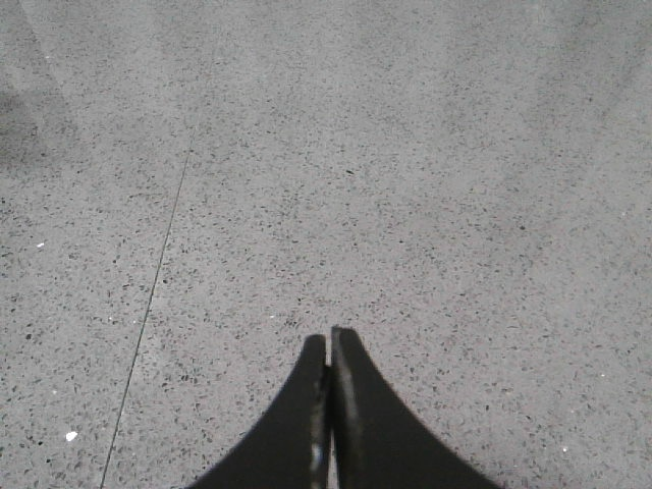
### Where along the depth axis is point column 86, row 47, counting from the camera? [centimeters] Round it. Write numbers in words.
forty-nine centimetres

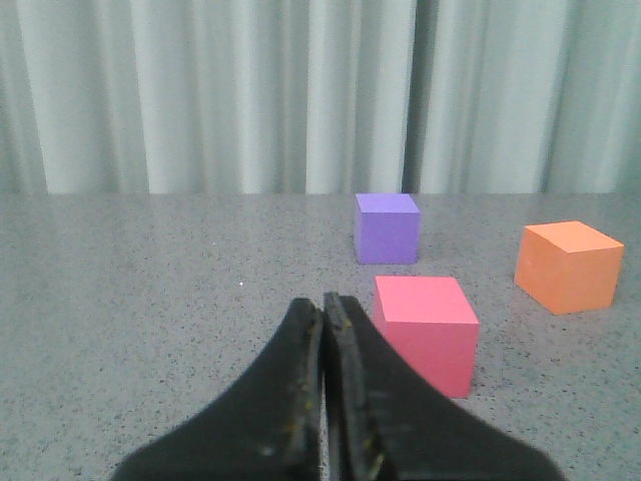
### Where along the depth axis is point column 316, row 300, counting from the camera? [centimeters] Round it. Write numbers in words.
forty-five centimetres

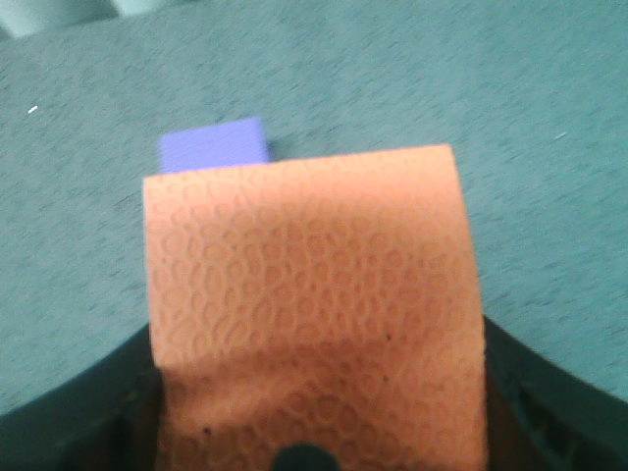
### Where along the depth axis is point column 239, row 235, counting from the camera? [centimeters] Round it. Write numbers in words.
nine centimetres

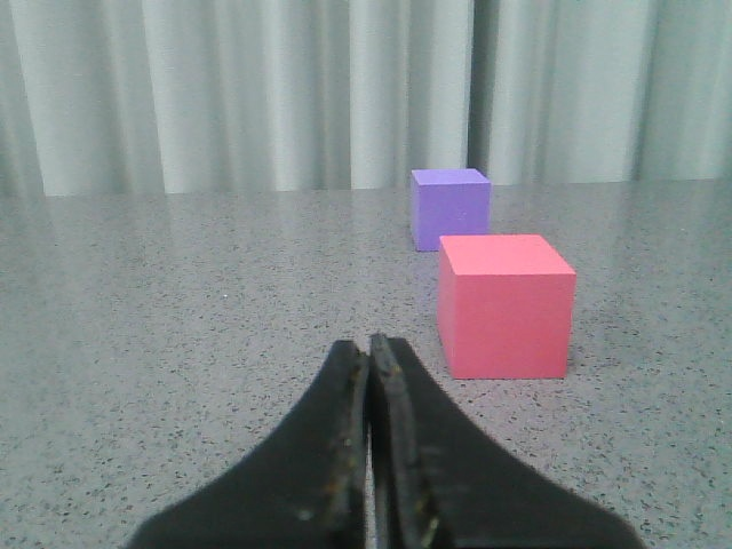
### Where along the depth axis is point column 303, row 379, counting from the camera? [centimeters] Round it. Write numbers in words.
thirty centimetres

